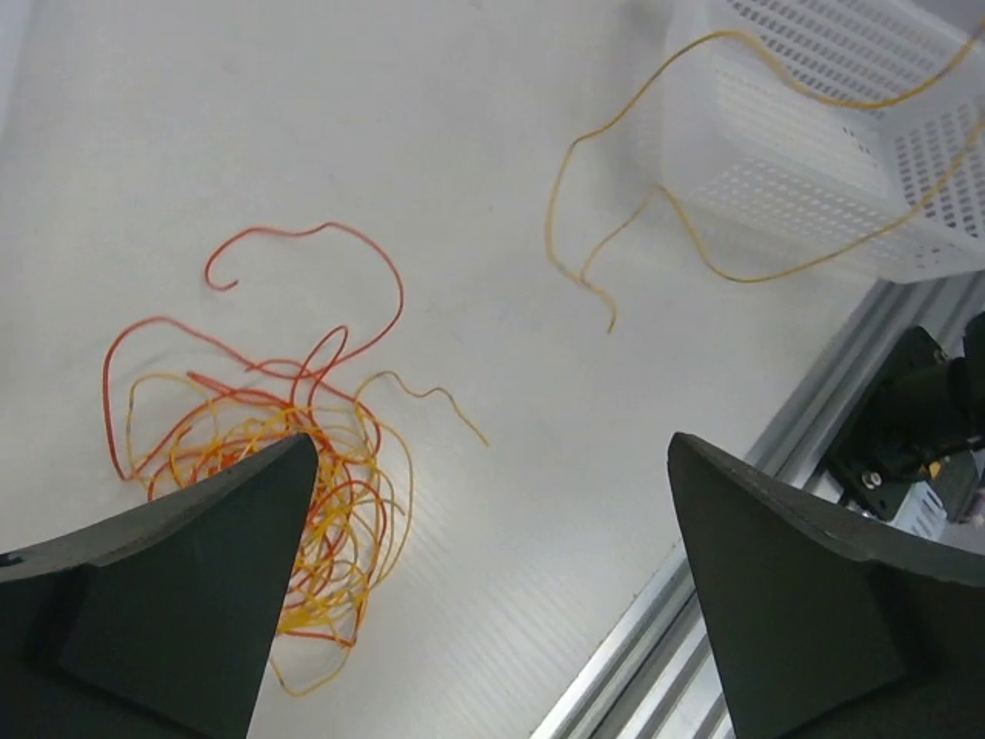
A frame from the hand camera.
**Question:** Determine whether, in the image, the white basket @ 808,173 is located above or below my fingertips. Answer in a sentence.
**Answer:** The white basket @ 808,173 appears above the fingertips in the image.

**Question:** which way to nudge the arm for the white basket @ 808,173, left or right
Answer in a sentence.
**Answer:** In this image, the white basket @ 808,173 sits on the gripper's right.

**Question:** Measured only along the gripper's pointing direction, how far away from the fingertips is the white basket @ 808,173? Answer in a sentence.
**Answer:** Only counting the approach direction, the white basket @ 808,173 is forward of the fingertip plane by 11.5 in.

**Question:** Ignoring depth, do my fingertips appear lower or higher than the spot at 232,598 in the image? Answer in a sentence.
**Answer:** In the image, the fingertips appear higher than the spot at 232,598.

